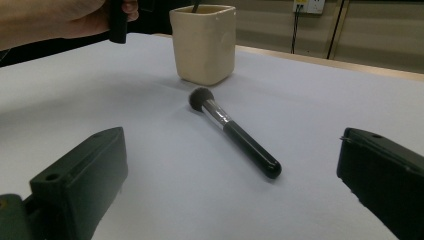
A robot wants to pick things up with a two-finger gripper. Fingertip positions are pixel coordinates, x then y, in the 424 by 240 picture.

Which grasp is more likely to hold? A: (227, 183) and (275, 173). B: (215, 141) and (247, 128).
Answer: B

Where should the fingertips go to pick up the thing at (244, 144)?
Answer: [[208, 131], [239, 123]]

